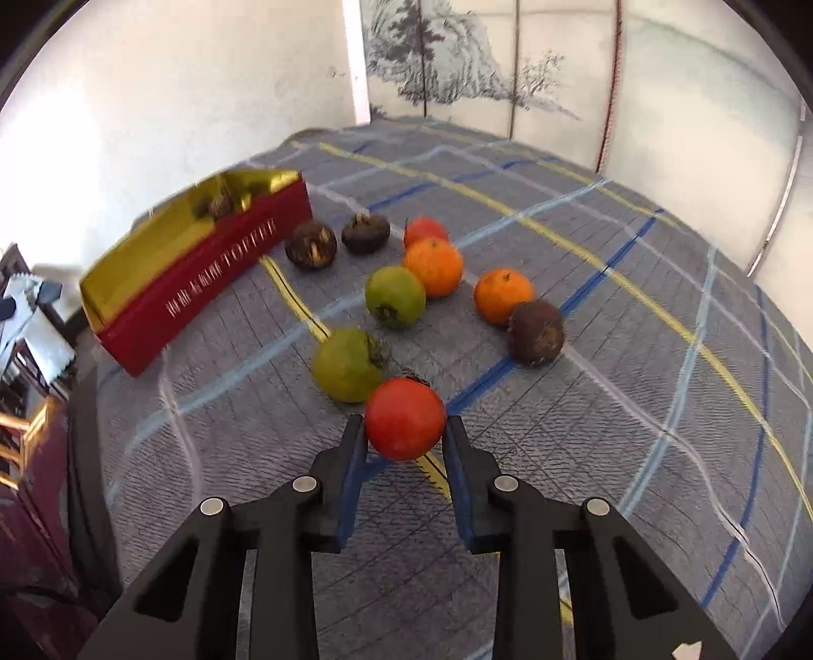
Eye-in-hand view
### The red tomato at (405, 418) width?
3.0 centimeters

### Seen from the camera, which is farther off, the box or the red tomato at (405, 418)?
the box

